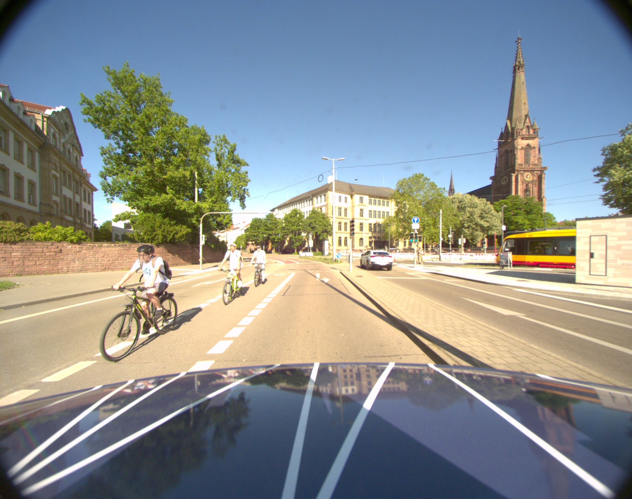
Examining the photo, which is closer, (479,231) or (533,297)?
(533,297)

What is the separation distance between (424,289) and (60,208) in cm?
4831

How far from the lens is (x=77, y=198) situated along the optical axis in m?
38.5

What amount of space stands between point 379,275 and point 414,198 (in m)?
48.9

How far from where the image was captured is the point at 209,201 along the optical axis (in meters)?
26.8

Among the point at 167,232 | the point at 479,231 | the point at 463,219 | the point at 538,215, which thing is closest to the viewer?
the point at 167,232

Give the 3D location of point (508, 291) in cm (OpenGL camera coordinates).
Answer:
(793, -162, -920)

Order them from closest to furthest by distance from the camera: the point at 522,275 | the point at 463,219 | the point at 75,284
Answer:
the point at 75,284
the point at 522,275
the point at 463,219

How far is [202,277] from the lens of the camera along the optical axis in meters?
15.3

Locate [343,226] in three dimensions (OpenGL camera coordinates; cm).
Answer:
(828, 780, -6903)

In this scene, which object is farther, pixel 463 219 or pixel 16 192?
pixel 463 219

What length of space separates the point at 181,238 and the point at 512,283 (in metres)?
25.3

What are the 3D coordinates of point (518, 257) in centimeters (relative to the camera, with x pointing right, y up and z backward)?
(1815, -49, -2003)

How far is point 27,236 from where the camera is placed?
14296mm

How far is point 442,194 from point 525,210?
3944 cm

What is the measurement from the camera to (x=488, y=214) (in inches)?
2098

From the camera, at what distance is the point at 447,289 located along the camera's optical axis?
31.0ft

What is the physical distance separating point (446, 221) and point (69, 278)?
59391mm

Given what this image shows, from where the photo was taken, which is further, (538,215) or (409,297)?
(538,215)

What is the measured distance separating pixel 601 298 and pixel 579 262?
322 cm

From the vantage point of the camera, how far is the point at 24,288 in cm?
1012

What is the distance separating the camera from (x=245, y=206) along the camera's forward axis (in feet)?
85.2

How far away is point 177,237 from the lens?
21124 millimetres
